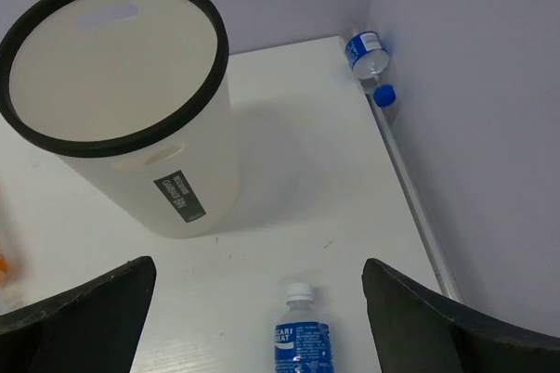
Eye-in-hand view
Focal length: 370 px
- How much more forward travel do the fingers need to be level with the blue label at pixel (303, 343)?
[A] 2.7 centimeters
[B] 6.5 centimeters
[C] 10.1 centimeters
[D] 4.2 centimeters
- [B] 6.5 centimeters
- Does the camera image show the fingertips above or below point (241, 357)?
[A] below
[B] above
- [B] above
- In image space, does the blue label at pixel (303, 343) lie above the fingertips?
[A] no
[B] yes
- [A] no
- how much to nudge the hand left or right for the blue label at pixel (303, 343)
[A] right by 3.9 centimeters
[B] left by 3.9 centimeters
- [A] right by 3.9 centimeters
